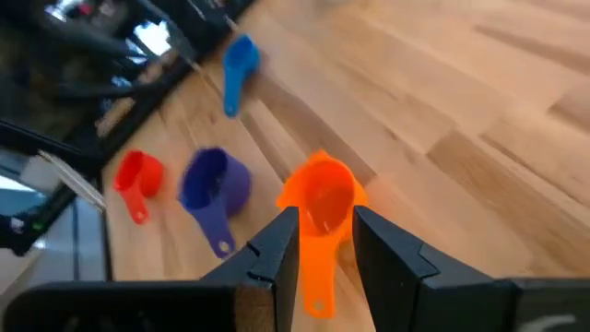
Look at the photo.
Question: Estimate the true distance between the point at [187, 25] and the point at [466, 127]. Reply in plain English.
Answer: It's about 512 mm.

Question: How far is the point at [518, 64] from where the picture was taken? Reply in plain English.
Answer: Its depth is about 275 mm.

Question: how far away is the point at [105, 163] from the camera in this shot
Reply in plain English.
Answer: The depth is 635 mm.

